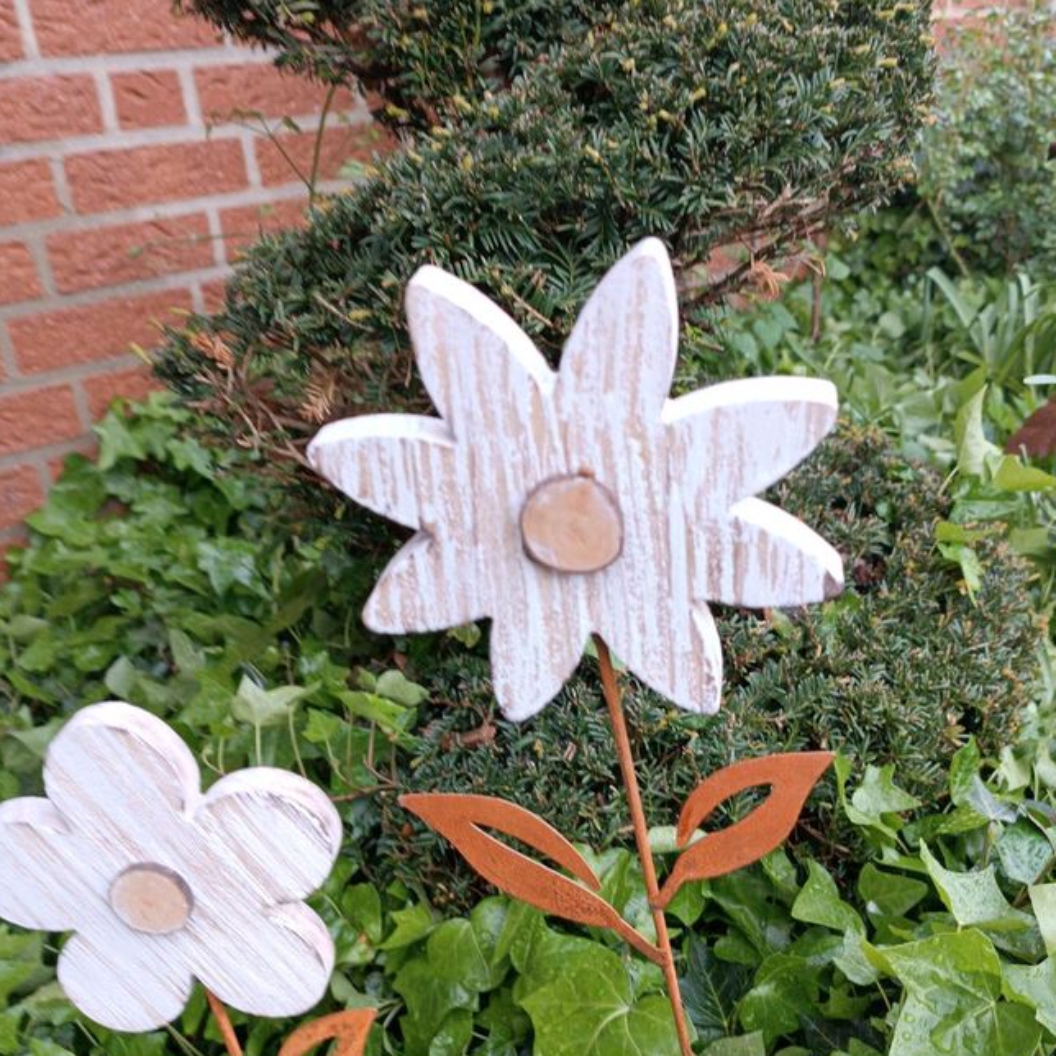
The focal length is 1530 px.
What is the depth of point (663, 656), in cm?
75.8
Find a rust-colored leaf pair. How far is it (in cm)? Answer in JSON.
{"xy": [563, 853], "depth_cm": 78.5}
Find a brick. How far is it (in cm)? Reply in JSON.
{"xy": [112, 22], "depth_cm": 156.1}
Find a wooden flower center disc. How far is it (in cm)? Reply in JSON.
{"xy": [573, 525], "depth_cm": 71.8}
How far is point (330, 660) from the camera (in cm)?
127.3
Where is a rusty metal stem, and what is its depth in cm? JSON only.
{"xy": [646, 864], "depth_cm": 81.7}
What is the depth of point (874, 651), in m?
1.198
